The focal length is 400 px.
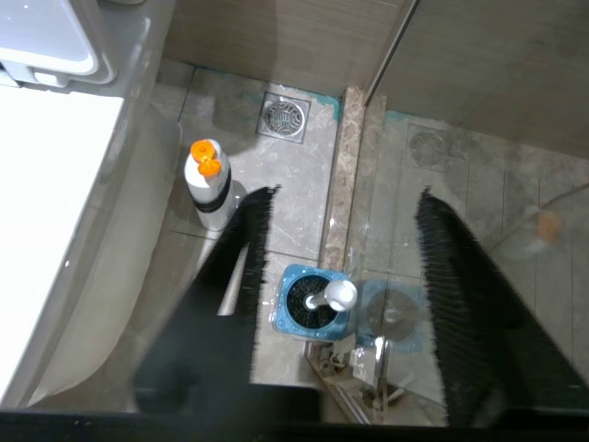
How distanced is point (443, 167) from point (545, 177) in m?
0.241

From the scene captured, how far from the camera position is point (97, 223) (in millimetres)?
383

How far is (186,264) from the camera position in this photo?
75.3cm

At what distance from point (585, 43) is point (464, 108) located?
0.775 ft

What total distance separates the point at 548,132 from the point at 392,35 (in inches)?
16.63

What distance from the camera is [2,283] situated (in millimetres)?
331

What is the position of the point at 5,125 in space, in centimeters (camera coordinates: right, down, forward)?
(-25.6, -8.4, 35.6)

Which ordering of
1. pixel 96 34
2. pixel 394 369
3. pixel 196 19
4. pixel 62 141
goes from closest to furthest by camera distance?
pixel 96 34
pixel 62 141
pixel 394 369
pixel 196 19

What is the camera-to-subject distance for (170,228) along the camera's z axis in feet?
2.513

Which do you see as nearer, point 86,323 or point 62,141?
point 62,141

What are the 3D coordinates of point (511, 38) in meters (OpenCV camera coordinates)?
(0.336, -0.281, 0.598)

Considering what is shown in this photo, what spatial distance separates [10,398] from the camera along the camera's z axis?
32.2 centimetres

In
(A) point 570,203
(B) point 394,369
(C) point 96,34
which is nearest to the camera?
(C) point 96,34

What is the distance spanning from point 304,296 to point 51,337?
32.8 cm

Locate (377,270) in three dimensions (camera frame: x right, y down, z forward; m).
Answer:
(0.160, 0.095, 0.761)

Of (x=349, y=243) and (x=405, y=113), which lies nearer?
(x=349, y=243)

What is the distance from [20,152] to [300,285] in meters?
0.379

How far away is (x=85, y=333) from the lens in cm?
58.8

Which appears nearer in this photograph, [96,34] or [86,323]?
[96,34]

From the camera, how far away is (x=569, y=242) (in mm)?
821

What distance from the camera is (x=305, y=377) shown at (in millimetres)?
725

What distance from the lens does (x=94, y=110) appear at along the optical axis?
0.367 meters

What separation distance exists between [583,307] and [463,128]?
1.463 feet
